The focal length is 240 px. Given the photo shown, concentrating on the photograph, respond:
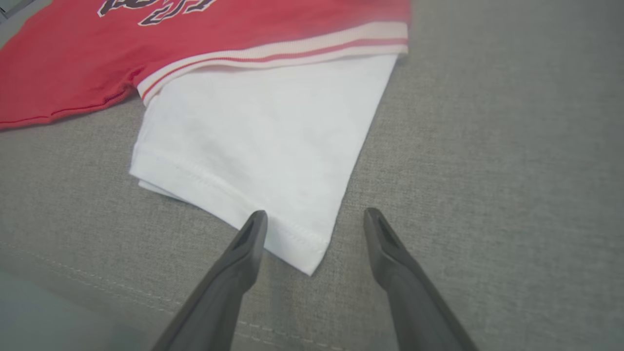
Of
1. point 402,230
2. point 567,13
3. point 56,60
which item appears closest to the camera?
point 402,230

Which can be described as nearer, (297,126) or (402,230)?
(402,230)

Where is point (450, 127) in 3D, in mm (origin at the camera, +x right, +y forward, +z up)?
(64, 110, 31)

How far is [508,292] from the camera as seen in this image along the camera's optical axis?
89 millimetres

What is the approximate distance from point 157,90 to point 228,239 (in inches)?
3.80

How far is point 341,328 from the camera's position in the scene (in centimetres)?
9.8

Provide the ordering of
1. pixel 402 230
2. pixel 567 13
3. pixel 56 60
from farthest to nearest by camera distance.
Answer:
pixel 56 60
pixel 567 13
pixel 402 230

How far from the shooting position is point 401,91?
12.0 centimetres

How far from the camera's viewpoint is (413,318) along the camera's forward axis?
0.204ft

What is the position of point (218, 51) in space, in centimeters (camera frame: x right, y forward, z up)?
(-5.5, 13.9, 8.5)

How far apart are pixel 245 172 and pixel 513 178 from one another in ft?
0.392

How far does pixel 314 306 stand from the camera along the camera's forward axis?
4.03 inches

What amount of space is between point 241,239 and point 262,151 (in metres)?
0.051

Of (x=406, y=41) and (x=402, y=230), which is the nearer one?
(x=402, y=230)

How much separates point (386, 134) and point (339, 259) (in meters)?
0.063

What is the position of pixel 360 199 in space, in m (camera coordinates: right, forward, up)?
(0.023, 0.109, -0.002)

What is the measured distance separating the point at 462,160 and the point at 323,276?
0.079 m

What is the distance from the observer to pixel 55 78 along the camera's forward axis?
0.602 feet

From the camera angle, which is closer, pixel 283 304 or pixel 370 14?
pixel 283 304

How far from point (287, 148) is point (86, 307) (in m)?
0.140

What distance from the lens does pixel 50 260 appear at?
0.140 metres

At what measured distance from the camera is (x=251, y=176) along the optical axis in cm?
11.8

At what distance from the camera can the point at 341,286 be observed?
102 mm
